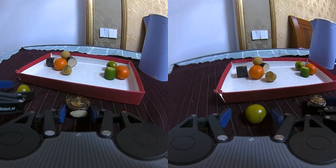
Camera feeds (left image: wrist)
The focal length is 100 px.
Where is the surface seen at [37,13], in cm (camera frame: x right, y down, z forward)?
(-49.3, -77.3, 74.6)

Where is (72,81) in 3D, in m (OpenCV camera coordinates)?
(-0.030, -0.007, 0.250)

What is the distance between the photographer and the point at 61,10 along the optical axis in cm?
75.8

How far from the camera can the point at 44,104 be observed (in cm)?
18.0

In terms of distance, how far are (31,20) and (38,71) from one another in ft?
3.029

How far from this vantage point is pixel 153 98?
0.189 metres

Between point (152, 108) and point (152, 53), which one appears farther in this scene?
point (152, 53)

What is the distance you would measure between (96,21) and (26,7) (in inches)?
32.38

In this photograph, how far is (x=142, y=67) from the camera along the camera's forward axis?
31.4 cm

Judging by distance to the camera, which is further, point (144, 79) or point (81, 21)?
point (81, 21)

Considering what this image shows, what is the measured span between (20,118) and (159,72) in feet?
1.241

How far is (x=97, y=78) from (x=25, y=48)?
819mm

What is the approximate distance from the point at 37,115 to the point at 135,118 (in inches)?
3.67

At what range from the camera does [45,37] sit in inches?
35.71

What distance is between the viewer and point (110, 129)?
0.063 meters

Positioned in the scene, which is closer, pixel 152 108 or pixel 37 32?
pixel 152 108

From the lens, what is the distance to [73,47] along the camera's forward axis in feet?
1.926

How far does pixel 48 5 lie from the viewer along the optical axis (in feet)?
2.338

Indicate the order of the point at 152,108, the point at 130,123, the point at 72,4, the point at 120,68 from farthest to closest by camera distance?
the point at 72,4, the point at 120,68, the point at 152,108, the point at 130,123

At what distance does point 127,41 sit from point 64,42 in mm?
694

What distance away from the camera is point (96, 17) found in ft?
2.409

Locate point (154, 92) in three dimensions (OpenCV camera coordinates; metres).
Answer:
(0.189, 0.025, 0.208)

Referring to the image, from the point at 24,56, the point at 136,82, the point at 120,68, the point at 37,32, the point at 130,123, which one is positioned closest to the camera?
the point at 130,123
